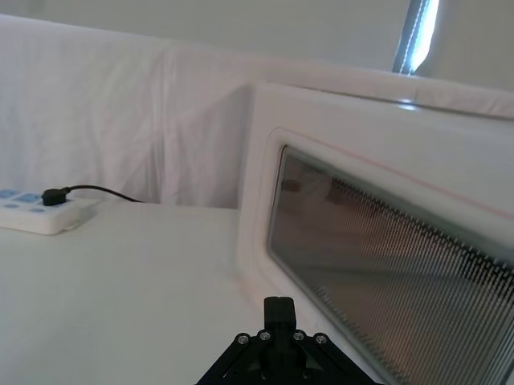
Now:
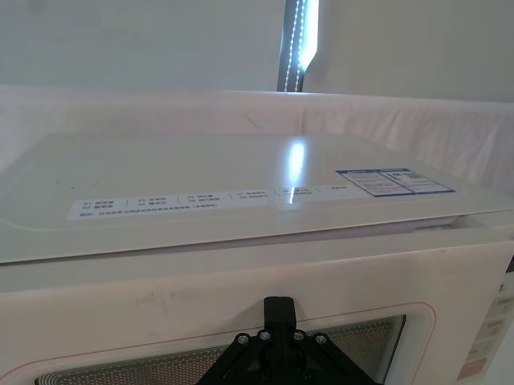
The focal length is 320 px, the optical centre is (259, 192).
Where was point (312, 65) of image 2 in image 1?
[423, 66]
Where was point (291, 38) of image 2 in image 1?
[409, 41]
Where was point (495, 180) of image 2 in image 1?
out of view
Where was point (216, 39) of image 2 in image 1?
[349, 39]
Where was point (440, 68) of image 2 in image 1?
out of view
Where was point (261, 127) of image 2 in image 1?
[383, 96]
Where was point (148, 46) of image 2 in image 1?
[300, 40]
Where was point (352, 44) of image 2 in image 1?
[460, 50]
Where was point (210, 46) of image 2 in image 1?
[344, 43]
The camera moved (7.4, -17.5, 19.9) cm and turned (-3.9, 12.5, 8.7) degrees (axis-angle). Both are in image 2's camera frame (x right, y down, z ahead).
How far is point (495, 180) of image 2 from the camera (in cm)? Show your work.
Match in image 1: out of view, so can't triangulate
Depth by eye ≈ 79.9 cm
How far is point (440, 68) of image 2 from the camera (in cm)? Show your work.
Match in image 1: out of view, so can't triangulate
Depth by eye ≈ 82.1 cm
